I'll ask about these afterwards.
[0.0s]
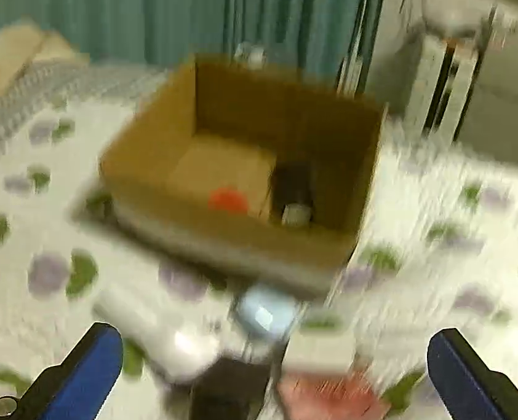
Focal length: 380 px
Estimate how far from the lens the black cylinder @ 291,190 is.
Approx. 42 centimeters.
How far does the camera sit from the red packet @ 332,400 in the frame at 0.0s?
Approx. 25 centimeters.
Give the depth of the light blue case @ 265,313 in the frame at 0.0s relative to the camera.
Approx. 31 centimeters.
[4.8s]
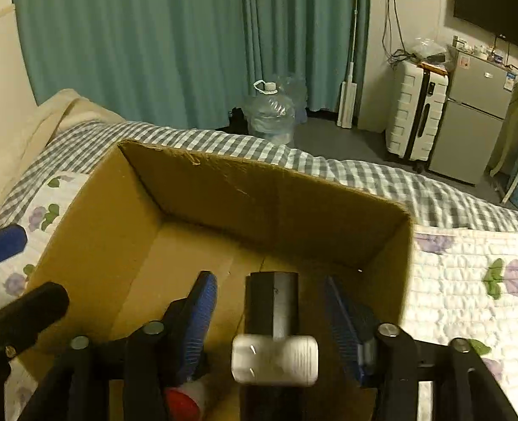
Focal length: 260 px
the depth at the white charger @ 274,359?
Approx. 9 centimeters.
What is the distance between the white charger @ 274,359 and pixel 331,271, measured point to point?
Approx. 14 centimeters.
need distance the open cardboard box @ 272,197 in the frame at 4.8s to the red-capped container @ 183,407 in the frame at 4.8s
Approx. 15 centimeters.
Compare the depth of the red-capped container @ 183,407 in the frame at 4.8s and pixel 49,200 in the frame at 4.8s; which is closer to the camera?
The red-capped container @ 183,407 in the frame at 4.8s.
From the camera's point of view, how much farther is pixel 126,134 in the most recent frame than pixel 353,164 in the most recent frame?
Approx. 9 centimeters.
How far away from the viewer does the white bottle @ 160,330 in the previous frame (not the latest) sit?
Approx. 26 centimeters.
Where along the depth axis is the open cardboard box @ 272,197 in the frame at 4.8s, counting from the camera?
Approx. 17 centimeters.
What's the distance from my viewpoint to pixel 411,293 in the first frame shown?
Approx. 31 centimeters.
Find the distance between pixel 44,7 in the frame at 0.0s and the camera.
Approx. 100 centimeters.
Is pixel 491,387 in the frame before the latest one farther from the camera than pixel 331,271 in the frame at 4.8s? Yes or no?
No.
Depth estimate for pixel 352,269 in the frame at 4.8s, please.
Approx. 22 centimeters.
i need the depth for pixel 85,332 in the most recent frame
Approx. 17 centimeters.
